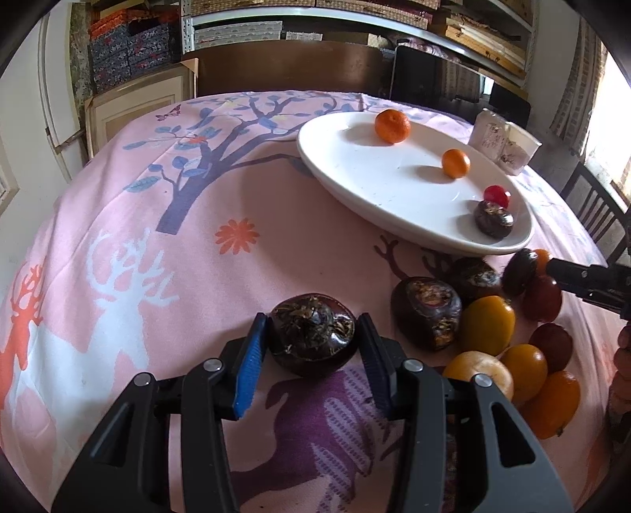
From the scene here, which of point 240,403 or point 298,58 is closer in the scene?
point 240,403

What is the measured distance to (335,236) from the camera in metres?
0.17

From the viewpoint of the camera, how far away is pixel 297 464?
0.08 meters

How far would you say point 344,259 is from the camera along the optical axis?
0.16 m

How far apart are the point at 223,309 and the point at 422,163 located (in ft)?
0.86

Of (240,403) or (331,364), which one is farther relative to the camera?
(331,364)

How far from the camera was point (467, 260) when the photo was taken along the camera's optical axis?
0.466ft

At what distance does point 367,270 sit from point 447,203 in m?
0.12

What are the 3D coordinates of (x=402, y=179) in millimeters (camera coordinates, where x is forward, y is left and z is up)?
(221, -91, 80)

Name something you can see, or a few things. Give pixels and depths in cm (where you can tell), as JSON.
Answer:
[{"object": "red cherry tomato", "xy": [496, 195], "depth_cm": 19.1}, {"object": "kumquat", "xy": [456, 163], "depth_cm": 22.0}, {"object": "pink printed tablecloth", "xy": [157, 237], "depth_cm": 16.0}, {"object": "dark brown water chestnut", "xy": [314, 333]}, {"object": "mandarin", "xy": [392, 125], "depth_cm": 25.4}]

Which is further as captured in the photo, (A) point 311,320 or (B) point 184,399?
(A) point 311,320

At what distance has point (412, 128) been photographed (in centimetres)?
28.4

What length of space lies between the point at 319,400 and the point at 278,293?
0.213 feet

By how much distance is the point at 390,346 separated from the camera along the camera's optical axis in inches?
3.58

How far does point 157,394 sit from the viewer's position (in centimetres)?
6.0

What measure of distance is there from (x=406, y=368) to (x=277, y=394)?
65 millimetres

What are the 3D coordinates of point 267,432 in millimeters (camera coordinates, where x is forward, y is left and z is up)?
(92, 21, -81)

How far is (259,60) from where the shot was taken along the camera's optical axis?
76.0 centimetres
